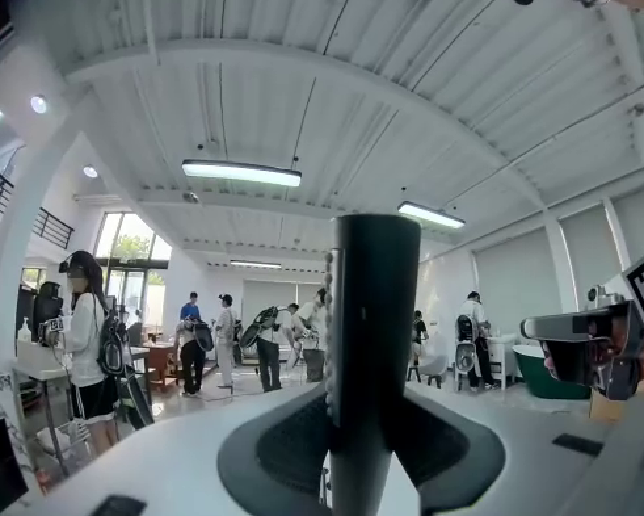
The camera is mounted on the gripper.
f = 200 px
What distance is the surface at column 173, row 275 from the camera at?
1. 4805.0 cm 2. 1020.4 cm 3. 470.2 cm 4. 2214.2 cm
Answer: 3
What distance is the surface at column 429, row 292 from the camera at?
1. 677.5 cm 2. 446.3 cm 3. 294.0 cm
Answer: 2
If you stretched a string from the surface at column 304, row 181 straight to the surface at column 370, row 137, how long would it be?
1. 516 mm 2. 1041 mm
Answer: 2
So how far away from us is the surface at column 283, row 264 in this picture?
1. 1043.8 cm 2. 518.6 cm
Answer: 2
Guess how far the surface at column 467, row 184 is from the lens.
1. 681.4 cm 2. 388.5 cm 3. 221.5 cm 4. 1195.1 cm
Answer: 3
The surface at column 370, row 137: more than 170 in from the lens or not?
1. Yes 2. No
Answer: 2
